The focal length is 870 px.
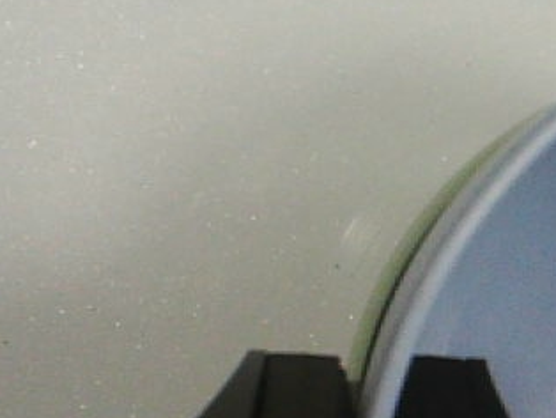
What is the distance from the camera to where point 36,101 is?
20.7 cm

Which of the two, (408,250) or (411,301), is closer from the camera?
(411,301)

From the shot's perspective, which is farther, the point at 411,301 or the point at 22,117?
the point at 22,117

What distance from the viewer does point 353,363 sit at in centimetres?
20.2

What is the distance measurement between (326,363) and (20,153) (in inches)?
4.69

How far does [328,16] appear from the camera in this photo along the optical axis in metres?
0.205

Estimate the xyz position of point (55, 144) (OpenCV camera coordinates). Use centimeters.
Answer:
(-5.0, -1.5, 20.6)

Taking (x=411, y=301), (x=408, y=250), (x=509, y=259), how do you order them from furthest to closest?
(x=408, y=250) > (x=509, y=259) > (x=411, y=301)

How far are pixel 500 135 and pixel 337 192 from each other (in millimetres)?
41

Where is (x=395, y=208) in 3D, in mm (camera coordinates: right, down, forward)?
(28, 0, 203)

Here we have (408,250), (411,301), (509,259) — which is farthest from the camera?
(408,250)

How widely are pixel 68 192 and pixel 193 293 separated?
0.121ft

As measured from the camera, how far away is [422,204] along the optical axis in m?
0.202

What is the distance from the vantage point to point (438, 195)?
201mm

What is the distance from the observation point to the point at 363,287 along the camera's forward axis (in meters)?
0.203

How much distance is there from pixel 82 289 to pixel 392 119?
82 millimetres

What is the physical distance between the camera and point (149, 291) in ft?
0.672

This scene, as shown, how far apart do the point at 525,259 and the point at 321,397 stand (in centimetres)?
5.3

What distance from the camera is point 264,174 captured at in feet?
0.670

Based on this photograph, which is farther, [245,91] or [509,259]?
[245,91]

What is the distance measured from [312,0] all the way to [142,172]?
0.185 feet

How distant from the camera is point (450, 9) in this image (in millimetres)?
203

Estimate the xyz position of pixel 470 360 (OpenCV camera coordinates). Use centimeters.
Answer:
(2.5, 2.0, 11.1)
